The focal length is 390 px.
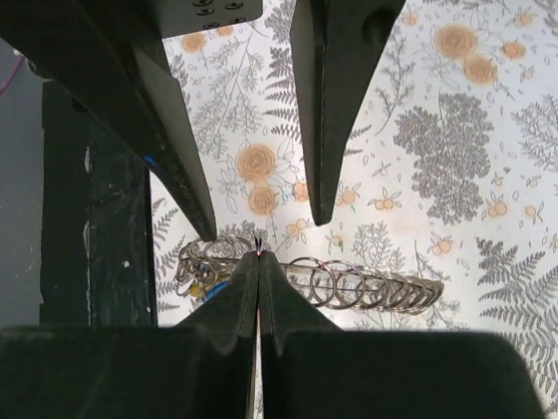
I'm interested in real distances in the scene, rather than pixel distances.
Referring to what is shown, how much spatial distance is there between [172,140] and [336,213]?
0.269m

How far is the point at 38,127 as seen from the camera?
44.9 centimetres

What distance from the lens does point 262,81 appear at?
0.421 meters

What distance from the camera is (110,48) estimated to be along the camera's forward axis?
83mm

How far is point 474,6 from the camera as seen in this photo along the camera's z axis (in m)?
0.411

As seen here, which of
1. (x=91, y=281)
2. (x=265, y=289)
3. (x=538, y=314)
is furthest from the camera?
(x=91, y=281)

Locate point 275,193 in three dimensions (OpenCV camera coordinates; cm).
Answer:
(-0.4, -1.6, 38.3)

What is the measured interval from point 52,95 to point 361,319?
1.417 feet

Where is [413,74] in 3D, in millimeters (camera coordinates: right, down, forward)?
(135, -136, 399)

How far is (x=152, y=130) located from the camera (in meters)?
0.106

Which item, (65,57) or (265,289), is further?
(265,289)

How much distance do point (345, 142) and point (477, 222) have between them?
27.7 cm

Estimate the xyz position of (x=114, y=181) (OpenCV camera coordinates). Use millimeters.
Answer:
(-178, -31, 414)

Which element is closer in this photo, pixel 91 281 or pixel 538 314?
pixel 538 314

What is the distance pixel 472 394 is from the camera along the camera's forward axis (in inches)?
1.25

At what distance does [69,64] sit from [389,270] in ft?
1.024

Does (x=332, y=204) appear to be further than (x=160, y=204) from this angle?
No

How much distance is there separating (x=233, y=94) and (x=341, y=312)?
25.1cm

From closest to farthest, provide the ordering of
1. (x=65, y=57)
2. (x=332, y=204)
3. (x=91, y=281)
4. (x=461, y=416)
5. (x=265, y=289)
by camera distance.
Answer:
(x=461, y=416) → (x=65, y=57) → (x=265, y=289) → (x=332, y=204) → (x=91, y=281)

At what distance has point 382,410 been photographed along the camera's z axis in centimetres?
3.1

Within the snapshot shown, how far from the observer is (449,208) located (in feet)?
1.169

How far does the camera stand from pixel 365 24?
0.297ft

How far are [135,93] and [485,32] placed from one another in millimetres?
419
